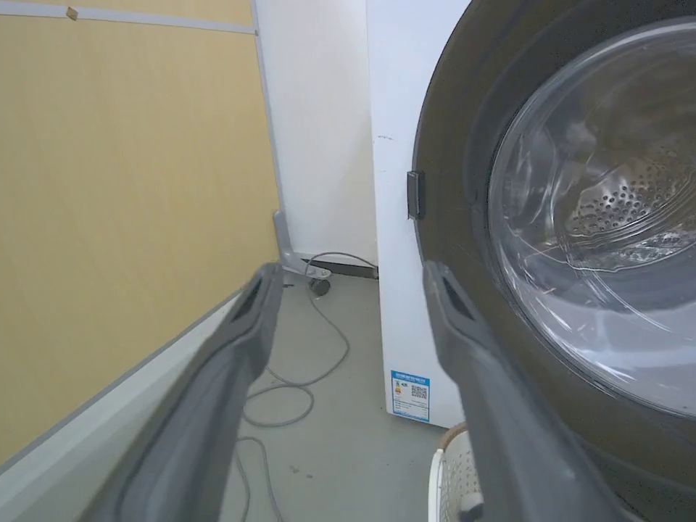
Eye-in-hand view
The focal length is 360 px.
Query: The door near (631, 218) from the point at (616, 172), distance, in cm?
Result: 6.3 centimeters.
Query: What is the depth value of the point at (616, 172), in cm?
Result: 39.8 centimeters.
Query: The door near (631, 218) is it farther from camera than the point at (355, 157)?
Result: No.
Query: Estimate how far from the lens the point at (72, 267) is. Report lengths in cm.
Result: 67.2 centimeters.
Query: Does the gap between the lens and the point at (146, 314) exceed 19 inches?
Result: Yes.
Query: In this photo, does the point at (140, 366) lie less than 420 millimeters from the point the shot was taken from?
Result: No.
